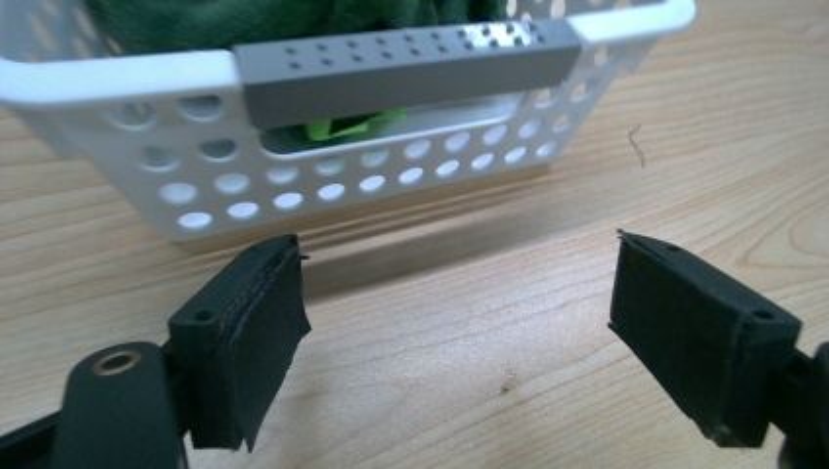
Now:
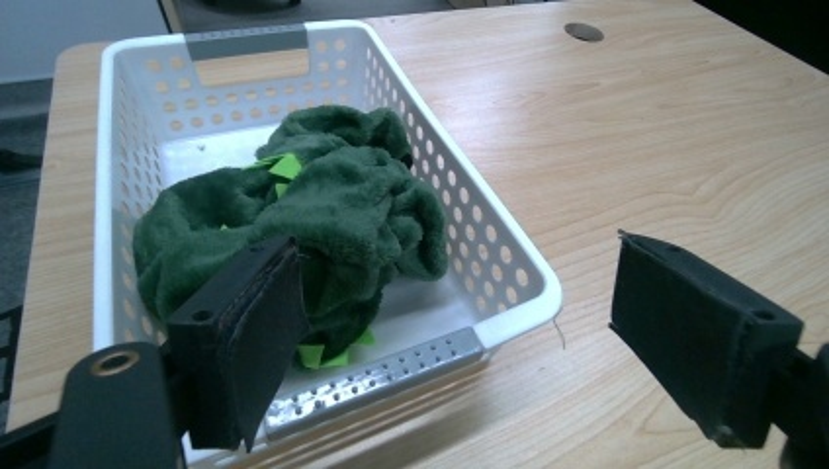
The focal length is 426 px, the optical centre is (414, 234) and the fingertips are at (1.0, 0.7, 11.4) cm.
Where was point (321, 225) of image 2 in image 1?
out of view
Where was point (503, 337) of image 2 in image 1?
[615, 39]
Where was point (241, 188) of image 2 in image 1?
out of view
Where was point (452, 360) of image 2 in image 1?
[540, 49]
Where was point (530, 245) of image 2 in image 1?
out of view
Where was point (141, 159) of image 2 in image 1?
out of view
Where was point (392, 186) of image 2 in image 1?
out of view
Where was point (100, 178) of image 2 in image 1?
out of view
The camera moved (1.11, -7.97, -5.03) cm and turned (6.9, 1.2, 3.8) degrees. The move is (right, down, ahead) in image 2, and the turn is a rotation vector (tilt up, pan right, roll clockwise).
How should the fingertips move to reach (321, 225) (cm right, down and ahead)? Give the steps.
Same point in image 1: out of view, so can't triangulate
Estimated depth ≈ 16.5 cm
Right of the camera = (x - centre x) × depth / focal length = (321 - 414) × 16.5 / 426 = -3.6 cm
Down from the camera = (y - centre y) × depth / focal length = (225 - 234) × 16.5 / 426 = -0.3 cm
Offset = (right, down, depth) - fingertips = (-3.6, -0.3, 16.5) - (1.0, 0.7, 11.4) = (-4.6, -1.0, 5.1) cm
Is that point where the fingertips would close? no
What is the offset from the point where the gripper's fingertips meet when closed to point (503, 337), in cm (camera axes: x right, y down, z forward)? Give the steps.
Same point in image 1: (615, 39)
Lens distortion: small
Without the rotation = (615, 39) rotated by (-6.9, -1.2, -3.8) degrees = (584, 88)
Parallax in y = 88 - 337 = -249 px
Pixels from centre = 88 - 234 = -146 px
Depth = (focal length × move down - pixels from centre × move ahead) / parallax = (426 × (-7.97) - (-146) × (-5.03)) / (-249) = (-3395.22 - 734.38) / (-249) = -4129.6 / (-249) = 16.6 cm
Right of the camera = (x - centre x) × depth / focal length = (503 - 414) × 16.6 / 426 = 3.5 cm
Down from the camera = (y - centre y) × depth / focal length = (337 - 234) × 16.6 / 426 = 4.0 cm
Offset = (right, down, depth) - fingertips = (3.5, 4.0, 16.6) - (1.0, 0.7, 11.4) = (2.5, 3.3, 5.2) cm
Is that point where the fingertips would close? no
